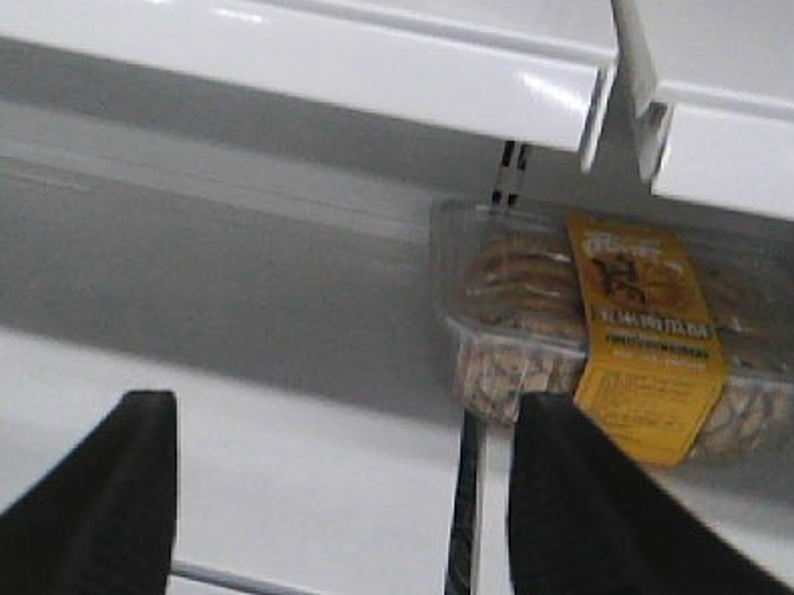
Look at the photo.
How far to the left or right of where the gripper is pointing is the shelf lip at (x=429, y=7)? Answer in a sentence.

I'd say 28 mm to the right.

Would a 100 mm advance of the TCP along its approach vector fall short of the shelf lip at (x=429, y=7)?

yes

